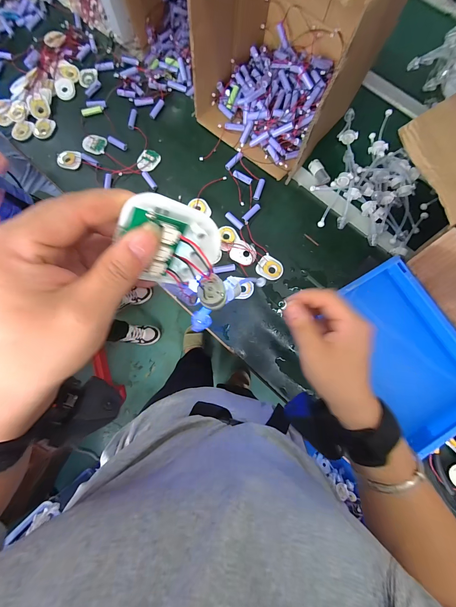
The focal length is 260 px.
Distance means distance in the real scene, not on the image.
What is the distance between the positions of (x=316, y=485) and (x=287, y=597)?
102 millimetres

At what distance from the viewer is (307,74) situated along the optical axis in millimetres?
591

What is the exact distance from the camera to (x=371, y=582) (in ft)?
0.512

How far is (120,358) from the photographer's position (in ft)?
4.427

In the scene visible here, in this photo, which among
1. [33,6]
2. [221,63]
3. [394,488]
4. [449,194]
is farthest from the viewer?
[33,6]

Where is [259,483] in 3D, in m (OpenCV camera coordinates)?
(0.024, 0.137, 0.205)

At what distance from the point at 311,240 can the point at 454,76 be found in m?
0.515

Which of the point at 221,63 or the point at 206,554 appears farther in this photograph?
the point at 221,63

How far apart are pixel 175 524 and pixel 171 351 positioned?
1197 millimetres

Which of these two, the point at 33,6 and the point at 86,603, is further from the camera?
the point at 33,6

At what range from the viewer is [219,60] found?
1.995ft

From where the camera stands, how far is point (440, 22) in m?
0.764

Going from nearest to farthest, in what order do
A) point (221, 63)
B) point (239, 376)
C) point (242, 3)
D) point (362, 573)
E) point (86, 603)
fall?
point (86, 603) < point (362, 573) < point (242, 3) < point (221, 63) < point (239, 376)

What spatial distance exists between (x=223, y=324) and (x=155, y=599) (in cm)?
46.3

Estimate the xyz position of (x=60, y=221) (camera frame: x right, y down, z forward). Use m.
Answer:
(-0.071, -0.035, 0.111)

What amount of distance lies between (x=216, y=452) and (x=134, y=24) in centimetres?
95.9

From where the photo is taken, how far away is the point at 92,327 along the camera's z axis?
4.62 inches

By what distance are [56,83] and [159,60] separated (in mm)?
288

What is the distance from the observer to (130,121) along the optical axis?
68.7cm

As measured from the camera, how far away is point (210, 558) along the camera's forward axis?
14.7 centimetres

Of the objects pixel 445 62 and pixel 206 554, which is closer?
pixel 206 554

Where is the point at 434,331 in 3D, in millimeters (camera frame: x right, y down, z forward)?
(396, 53, 513)

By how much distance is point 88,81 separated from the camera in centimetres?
72.3
